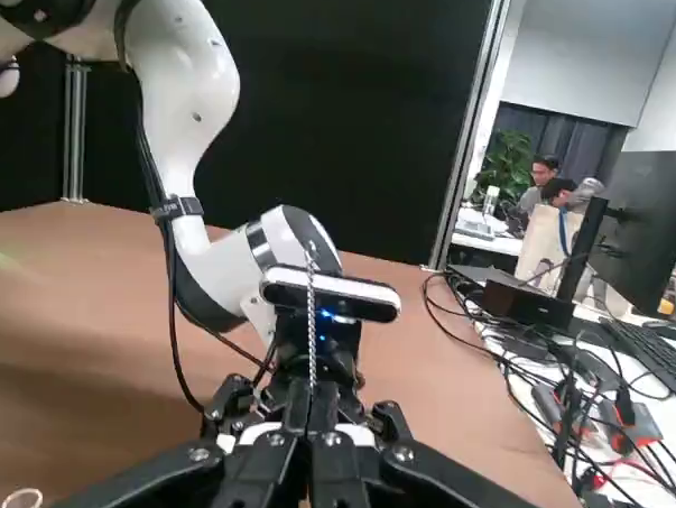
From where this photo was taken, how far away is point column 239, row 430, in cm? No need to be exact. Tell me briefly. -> Maybe 27 cm.
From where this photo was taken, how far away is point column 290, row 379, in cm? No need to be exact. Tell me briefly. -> Maybe 30 cm.
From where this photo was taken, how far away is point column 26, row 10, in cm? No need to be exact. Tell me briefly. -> Maybe 46 cm.
